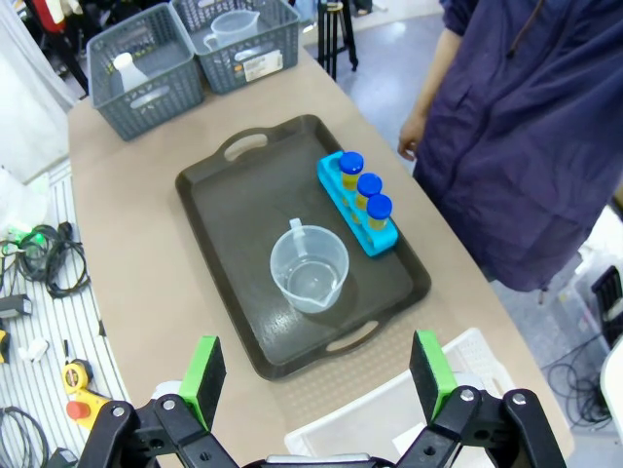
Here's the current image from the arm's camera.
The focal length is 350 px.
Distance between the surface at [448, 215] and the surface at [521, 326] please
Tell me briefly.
106.0 cm
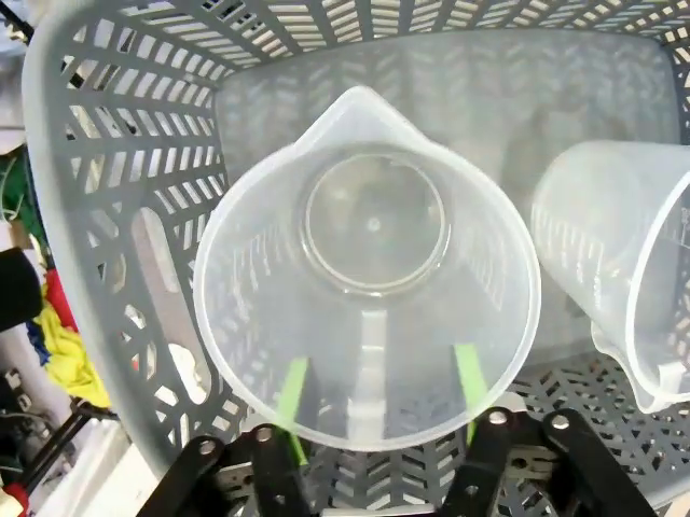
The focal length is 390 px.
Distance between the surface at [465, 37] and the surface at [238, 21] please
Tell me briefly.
11.7 cm
